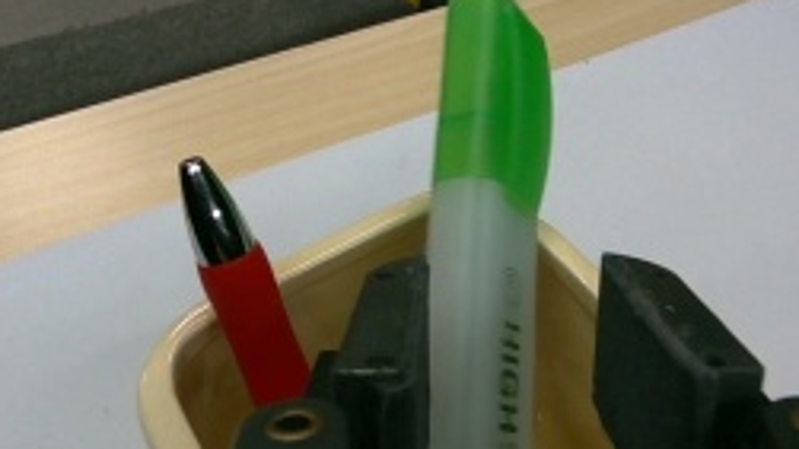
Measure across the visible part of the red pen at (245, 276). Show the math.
True span ≈ 1.0 cm
Edge pixels: (208, 292), (270, 267)
Span in the image = √((270 - 208)² + (292 - 267)²) = 67 px
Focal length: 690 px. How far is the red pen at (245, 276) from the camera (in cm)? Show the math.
Distance from the camera = focal length · true span / span in the image = 690 · 1.0 / 67 = 10.3 cm
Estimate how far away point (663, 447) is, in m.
0.080
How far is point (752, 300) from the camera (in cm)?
28.1
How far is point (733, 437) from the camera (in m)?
0.073
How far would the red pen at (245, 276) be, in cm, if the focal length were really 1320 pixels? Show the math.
Distance from the camera = focal length · true span / span in the image = 1320 · 1.0 / 67 = 19.7 cm
